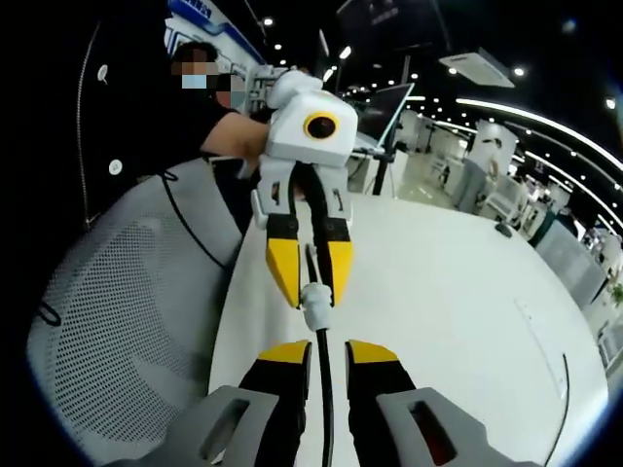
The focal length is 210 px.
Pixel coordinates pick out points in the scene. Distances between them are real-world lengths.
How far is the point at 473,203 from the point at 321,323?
145.28 inches

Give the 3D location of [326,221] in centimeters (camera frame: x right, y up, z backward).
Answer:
(0.6, 1.6, -16.7)

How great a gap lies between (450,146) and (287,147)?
5930 mm

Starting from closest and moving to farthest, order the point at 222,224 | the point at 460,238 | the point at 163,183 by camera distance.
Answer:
the point at 163,183 → the point at 222,224 → the point at 460,238

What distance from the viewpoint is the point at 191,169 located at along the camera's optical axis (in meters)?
0.257

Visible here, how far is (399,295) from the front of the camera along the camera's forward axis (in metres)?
0.295

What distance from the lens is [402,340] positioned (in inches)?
9.03

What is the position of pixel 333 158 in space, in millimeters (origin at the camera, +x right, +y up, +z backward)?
(13, 74, -173)

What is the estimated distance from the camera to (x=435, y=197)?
10.427 feet

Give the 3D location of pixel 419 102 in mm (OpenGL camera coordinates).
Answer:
(2821, 3899, -4330)

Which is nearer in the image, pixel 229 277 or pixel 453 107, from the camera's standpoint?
pixel 229 277

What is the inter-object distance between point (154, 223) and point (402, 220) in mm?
536

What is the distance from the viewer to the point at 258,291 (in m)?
0.266

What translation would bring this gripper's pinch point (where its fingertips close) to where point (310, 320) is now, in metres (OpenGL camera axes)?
(-0.010, 0.010, -0.002)

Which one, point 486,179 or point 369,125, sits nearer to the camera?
point 369,125

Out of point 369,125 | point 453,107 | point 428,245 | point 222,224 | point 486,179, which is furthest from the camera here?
point 453,107

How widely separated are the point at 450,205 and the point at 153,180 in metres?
3.781

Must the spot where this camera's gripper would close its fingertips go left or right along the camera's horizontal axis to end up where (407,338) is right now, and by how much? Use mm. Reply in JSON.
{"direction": "right", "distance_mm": 112}

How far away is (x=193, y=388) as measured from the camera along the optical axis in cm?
14.6

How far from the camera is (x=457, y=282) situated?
1.103 feet

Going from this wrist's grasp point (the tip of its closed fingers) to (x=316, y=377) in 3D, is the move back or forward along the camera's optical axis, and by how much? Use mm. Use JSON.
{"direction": "forward", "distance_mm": 57}

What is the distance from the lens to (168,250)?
0.653ft

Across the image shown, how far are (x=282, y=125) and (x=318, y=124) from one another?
0.094ft

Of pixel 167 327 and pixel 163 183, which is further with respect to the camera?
pixel 163 183

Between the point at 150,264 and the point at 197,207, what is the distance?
11.9 cm

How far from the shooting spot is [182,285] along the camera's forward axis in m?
0.205

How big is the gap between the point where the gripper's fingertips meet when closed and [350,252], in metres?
0.067
